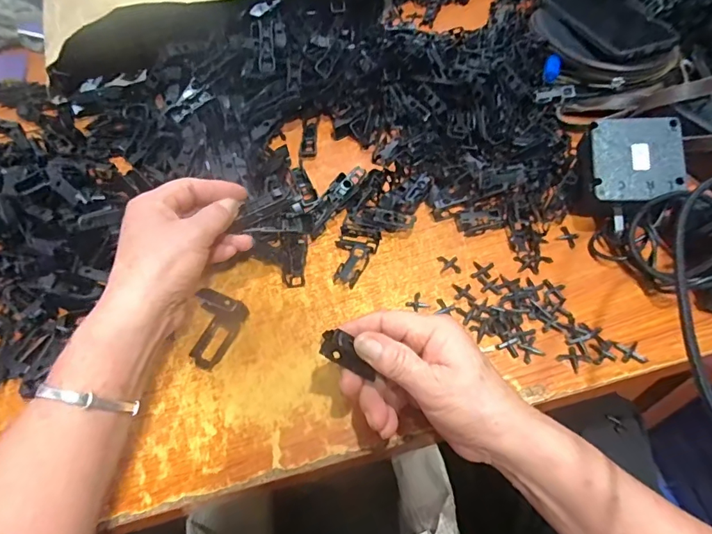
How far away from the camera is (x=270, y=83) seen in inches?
21.14

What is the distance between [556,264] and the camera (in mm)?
409

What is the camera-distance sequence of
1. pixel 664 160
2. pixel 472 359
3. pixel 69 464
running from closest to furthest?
pixel 69 464 → pixel 472 359 → pixel 664 160

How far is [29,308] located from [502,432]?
0.39 metres

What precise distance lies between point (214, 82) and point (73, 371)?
1.344 feet

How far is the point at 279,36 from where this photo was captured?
556mm

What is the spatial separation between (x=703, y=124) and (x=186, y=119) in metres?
0.53

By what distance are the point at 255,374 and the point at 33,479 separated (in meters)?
0.16

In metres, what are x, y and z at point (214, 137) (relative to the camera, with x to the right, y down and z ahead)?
(-0.156, -0.141, 0.489)

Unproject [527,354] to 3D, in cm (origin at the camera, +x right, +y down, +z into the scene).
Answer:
(13.3, 6.8, 36.0)

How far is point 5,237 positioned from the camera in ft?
1.34

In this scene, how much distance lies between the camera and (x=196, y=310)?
1.317 ft

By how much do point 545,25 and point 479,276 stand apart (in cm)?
36.4

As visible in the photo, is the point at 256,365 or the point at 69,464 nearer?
the point at 69,464

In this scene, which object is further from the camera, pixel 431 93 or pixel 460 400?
pixel 431 93

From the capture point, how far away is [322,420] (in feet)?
1.11

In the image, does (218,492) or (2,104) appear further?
(2,104)

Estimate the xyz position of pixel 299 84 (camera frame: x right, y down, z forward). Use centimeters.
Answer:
(-6.9, -21.8, 54.0)

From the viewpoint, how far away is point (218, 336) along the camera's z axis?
38.5cm

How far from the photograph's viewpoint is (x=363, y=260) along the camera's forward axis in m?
0.42

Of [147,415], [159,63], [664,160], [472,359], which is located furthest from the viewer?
[159,63]

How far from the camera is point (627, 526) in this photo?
0.27m

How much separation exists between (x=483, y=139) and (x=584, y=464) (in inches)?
12.63
